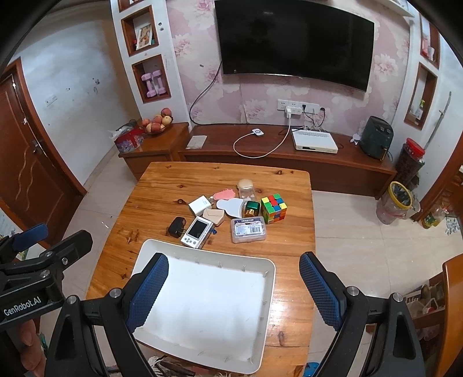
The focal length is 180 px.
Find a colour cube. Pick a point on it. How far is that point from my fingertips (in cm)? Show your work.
Where the fingertips would meet: pixel (235, 254), depth ≈ 12.9 cm
Colour cube: pixel (274, 207), depth ≈ 44.8 cm
Forward = object depth − fingertip depth = 44.8 − 12.9 = 31.9 cm
Right of the fingertips ≈ 10.1 cm
Down from the fingertips ≈ -3.0 cm
Straight-line distance = √(forward² + right² + down²) = √(31.9² + 10.1² + (-3.0)²) = 33.6 cm
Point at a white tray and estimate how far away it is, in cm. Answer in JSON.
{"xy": [208, 317], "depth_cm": 34.2}
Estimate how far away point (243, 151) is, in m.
1.126
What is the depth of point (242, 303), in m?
0.359
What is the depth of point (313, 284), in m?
0.089
